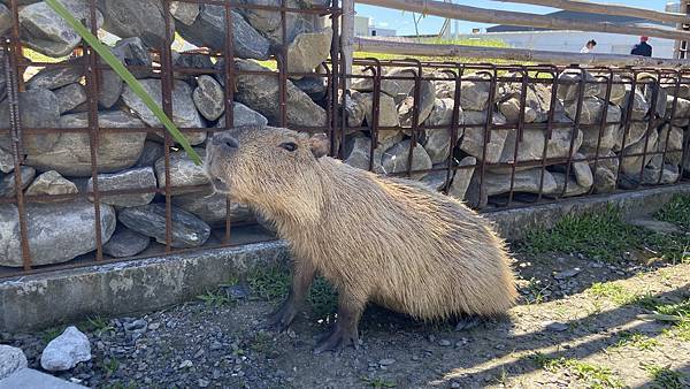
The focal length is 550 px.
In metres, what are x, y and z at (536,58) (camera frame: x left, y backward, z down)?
(-1.91, -5.50, -1.36)

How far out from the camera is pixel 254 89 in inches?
140

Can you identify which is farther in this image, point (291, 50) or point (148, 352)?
point (291, 50)

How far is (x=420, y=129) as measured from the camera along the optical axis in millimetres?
4199

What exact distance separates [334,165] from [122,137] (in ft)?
4.15

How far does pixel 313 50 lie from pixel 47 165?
5.72ft

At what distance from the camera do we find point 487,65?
14.6 ft

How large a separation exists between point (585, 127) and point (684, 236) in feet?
4.31

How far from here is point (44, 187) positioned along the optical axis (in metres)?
2.99

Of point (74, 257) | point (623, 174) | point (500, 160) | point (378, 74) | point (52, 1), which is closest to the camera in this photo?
point (52, 1)

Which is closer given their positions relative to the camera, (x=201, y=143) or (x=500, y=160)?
(x=201, y=143)

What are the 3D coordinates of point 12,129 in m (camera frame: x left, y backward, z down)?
(1.71, -2.83, -0.33)

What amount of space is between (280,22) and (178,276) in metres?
1.75

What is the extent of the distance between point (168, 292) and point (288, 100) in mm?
1427

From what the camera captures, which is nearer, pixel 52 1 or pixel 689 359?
pixel 52 1

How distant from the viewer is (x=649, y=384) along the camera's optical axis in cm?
273

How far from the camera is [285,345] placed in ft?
9.65

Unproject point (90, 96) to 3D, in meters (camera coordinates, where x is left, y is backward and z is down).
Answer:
(1.38, -2.98, -0.53)

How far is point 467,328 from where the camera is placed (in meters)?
3.27

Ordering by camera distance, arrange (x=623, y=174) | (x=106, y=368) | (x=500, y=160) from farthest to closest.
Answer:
(x=623, y=174), (x=500, y=160), (x=106, y=368)

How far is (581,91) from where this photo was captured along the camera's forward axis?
4961 millimetres

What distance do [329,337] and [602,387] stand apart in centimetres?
138

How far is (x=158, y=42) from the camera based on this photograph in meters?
3.29
